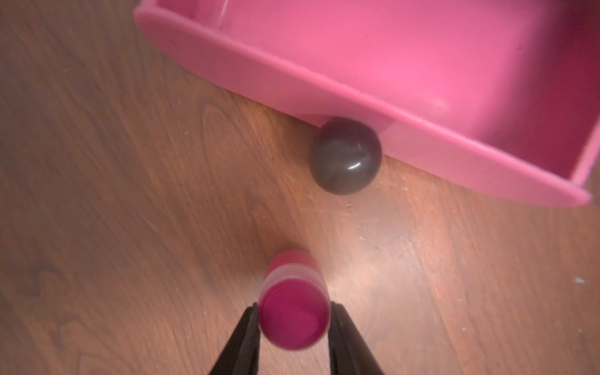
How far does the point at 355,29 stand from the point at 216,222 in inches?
5.05

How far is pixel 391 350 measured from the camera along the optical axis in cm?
13.5

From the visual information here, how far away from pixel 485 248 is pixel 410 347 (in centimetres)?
7.4

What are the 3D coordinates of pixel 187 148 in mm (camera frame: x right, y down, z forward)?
(-63, -23, 122)

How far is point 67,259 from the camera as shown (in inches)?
5.07

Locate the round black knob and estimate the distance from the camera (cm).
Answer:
[345,155], 8.4 cm

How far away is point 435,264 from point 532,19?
5.32 inches

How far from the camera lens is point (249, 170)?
12.3 centimetres

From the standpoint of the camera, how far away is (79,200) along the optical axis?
0.125 meters

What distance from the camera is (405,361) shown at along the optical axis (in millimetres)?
135

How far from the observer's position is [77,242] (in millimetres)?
128

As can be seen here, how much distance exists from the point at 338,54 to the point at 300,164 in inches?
2.36

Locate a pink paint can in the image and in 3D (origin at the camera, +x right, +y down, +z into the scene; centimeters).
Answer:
(294,316), at (-0.1, 4.8, 8.5)

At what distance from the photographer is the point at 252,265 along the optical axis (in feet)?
0.421

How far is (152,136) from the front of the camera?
121mm

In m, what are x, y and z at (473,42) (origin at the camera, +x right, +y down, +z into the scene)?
(0.096, -0.075, 0.114)
